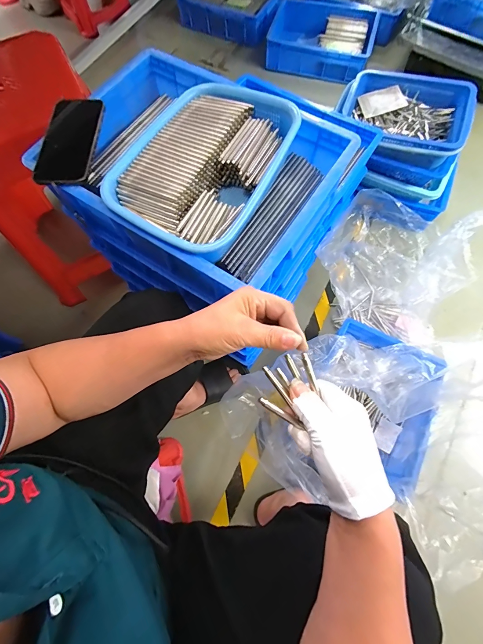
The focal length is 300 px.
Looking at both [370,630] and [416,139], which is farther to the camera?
[416,139]

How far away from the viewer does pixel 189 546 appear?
0.430 metres

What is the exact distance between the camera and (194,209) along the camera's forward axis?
0.426 meters

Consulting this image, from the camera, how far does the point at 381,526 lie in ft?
0.813

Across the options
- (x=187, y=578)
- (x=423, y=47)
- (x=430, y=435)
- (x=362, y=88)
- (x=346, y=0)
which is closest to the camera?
(x=187, y=578)

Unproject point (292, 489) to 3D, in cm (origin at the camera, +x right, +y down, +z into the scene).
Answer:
(11.2, 37.1, 67.0)

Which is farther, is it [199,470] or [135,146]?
[199,470]

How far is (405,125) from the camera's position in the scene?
0.803 meters

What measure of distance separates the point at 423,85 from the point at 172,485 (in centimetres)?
116.2

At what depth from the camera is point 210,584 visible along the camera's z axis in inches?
15.69

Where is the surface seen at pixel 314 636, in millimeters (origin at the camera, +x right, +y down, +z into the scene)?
(64, 275, 267)

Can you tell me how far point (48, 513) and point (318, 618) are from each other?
0.249 metres

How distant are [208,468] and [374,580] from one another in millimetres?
562

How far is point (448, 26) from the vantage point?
1.045m

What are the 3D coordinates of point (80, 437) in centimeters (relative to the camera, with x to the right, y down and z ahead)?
(-20.7, 14.8, 37.9)

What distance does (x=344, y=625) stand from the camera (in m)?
0.249

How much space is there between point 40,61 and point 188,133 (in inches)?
16.35

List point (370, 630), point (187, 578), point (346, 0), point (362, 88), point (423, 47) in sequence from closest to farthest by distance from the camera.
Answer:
1. point (370, 630)
2. point (187, 578)
3. point (362, 88)
4. point (423, 47)
5. point (346, 0)

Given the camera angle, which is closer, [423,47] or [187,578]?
[187,578]

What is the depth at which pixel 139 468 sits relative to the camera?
451mm

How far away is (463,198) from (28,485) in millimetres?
1324

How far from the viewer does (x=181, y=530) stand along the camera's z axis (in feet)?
1.457

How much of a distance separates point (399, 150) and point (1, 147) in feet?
2.803
